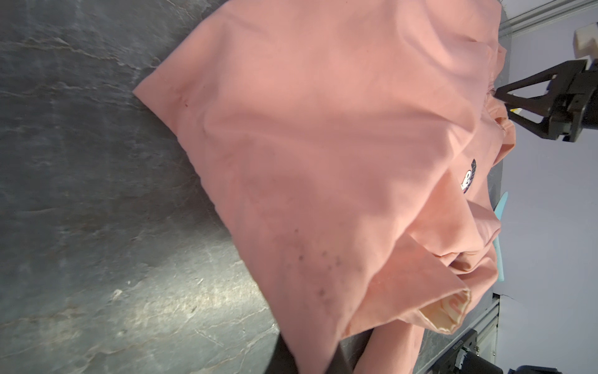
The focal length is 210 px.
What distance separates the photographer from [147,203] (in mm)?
125

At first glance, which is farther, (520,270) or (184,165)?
(520,270)

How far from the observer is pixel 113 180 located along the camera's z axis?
116 millimetres

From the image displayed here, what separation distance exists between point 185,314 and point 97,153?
10.5 cm

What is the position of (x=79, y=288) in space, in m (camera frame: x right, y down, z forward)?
(-0.117, 0.051, 0.110)

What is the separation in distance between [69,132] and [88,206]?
36 millimetres

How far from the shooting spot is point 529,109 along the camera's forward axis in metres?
0.297

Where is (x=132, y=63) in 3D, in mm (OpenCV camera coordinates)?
(-96, -63, 118)

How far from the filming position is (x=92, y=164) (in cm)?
11.1

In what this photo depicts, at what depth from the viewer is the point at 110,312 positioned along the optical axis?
117 millimetres

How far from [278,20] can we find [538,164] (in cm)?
75.3

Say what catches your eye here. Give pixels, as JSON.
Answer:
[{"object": "pink fabric", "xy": [323, 146]}]

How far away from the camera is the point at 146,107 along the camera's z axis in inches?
4.82

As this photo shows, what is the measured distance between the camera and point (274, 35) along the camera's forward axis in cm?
13.1

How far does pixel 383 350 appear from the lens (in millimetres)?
231

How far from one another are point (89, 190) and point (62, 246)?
0.093 feet

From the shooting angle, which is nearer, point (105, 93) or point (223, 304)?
point (105, 93)
